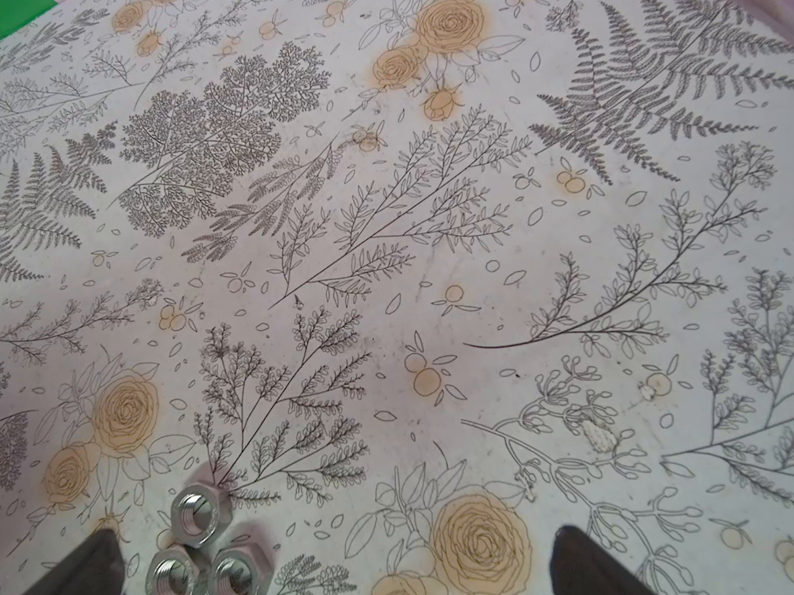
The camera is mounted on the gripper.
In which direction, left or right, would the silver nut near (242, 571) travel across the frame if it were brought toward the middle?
right

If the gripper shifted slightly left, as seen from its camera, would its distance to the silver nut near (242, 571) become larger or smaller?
smaller

